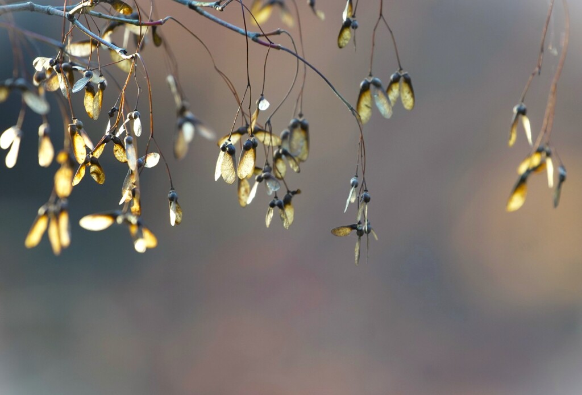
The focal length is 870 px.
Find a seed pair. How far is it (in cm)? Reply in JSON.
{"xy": [535, 167], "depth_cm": 57.1}
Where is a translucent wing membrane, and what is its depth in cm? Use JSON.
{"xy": [365, 102], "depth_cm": 58.7}
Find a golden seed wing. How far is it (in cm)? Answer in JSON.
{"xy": [54, 235], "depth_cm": 55.3}
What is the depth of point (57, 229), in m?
0.55
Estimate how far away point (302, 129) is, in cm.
60.5
